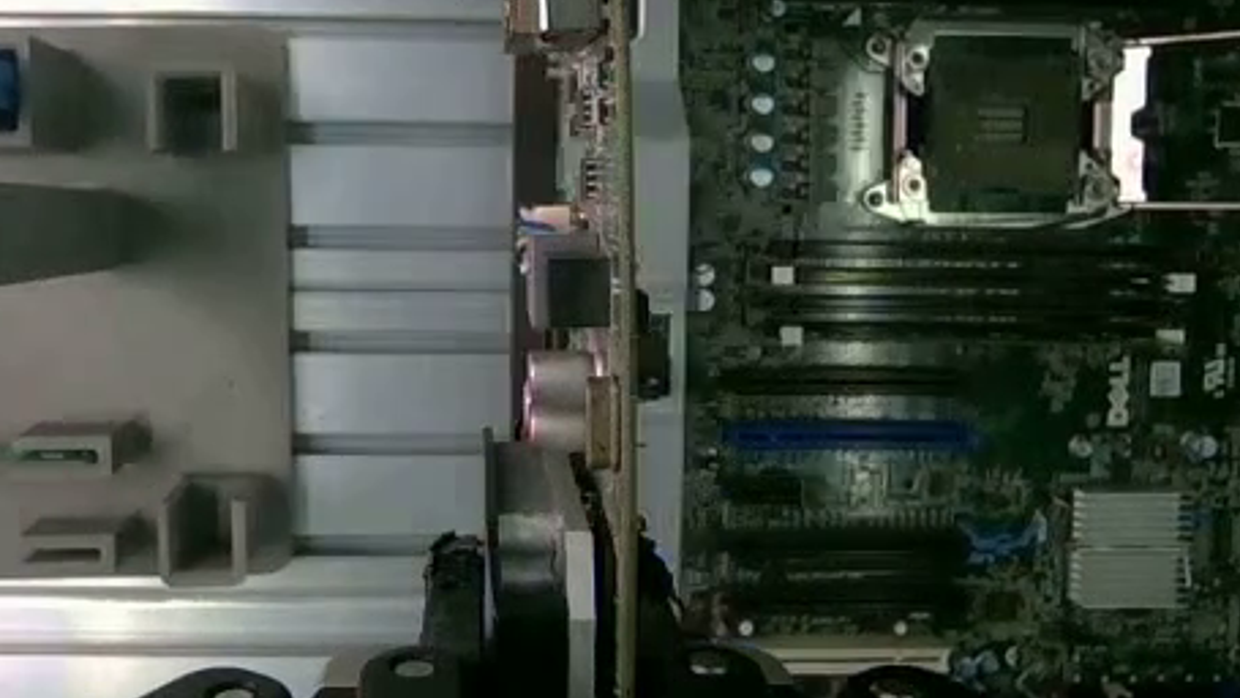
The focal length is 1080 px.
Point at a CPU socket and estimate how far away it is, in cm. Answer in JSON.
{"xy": [998, 102], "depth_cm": 39.2}
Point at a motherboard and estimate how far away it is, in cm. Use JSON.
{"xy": [1028, 355], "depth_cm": 39.9}
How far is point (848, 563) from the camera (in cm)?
40.0
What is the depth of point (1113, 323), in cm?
39.7
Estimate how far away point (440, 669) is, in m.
0.106
